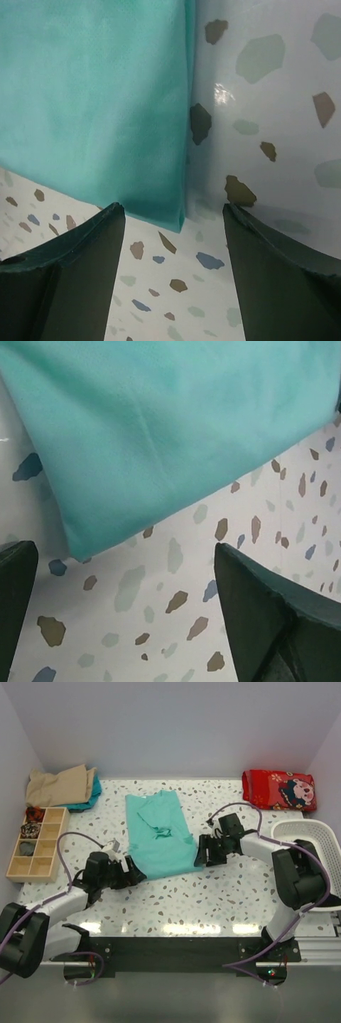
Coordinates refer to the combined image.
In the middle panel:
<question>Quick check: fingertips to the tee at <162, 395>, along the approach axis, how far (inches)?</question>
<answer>Around 2.1 inches to go.</answer>
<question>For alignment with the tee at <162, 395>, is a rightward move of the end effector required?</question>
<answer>yes</answer>
